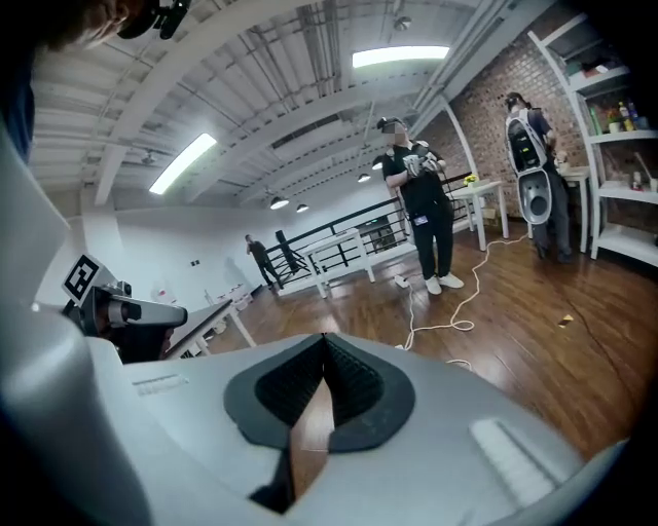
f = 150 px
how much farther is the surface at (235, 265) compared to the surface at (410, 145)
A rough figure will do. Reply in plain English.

About 2.5 metres.

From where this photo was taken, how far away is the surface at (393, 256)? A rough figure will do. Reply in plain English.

Approximately 2.6 metres.

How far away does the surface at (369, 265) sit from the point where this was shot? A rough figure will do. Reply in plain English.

Roughly 2.0 metres from the viewpoint.

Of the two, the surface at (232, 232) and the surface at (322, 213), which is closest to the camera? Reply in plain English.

the surface at (232, 232)

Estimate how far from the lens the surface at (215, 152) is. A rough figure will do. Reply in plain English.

Approximately 2.0 metres.

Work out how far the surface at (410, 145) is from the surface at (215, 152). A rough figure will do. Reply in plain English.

Just about 2.9 metres.

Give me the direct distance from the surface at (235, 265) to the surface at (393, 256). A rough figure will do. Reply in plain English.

roughly 3.6 metres

